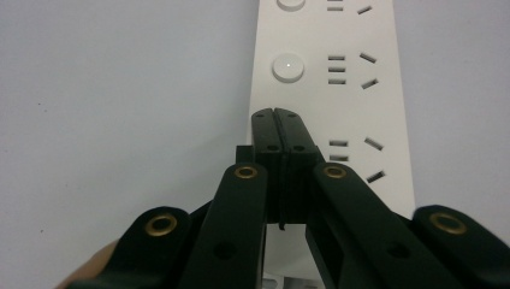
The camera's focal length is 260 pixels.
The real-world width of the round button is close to 15 millimetres.
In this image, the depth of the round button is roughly 124 millimetres.
